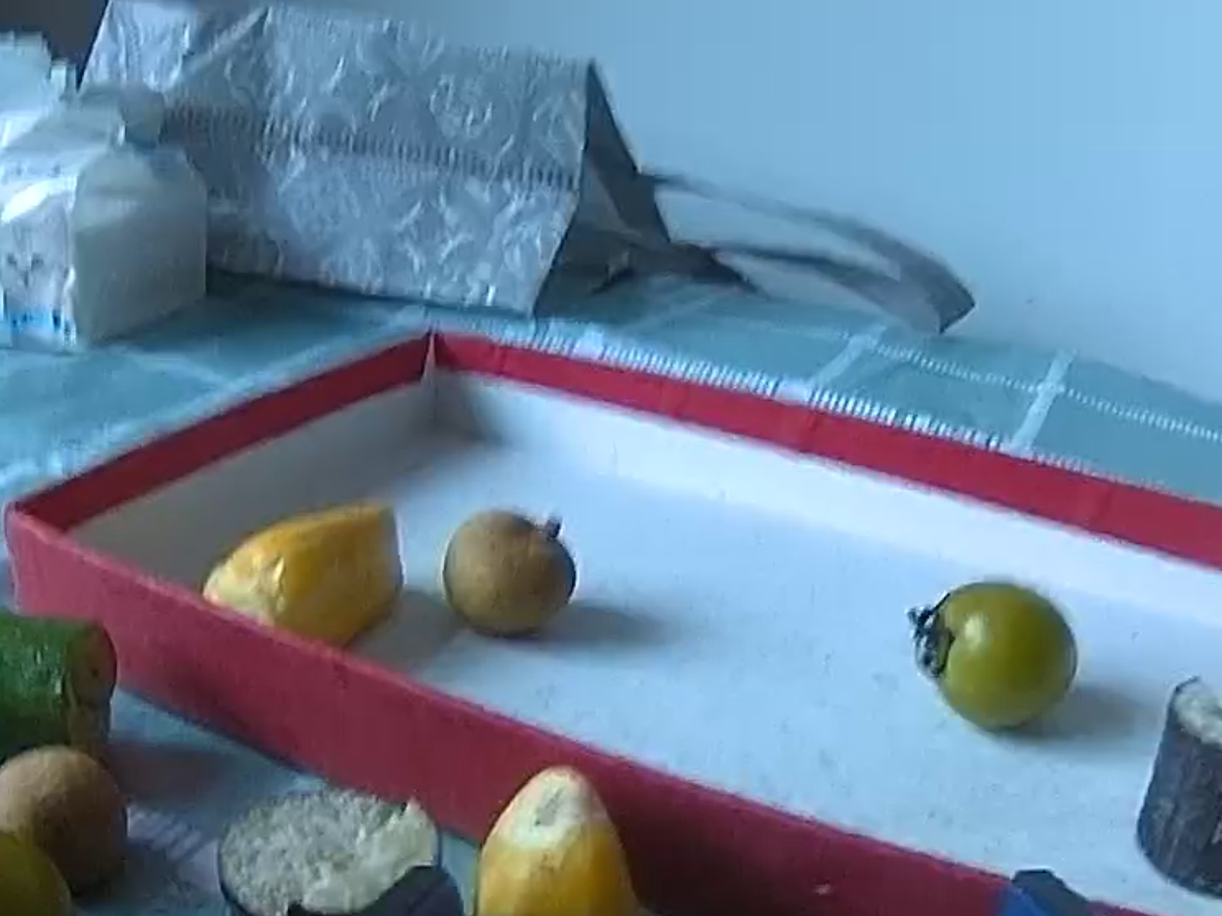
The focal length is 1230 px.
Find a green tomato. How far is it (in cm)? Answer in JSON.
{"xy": [997, 647], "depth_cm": 26.5}
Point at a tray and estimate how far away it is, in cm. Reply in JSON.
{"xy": [732, 683], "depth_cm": 28.4}
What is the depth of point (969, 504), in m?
0.36
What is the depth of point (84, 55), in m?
0.92
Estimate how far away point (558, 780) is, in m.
0.18
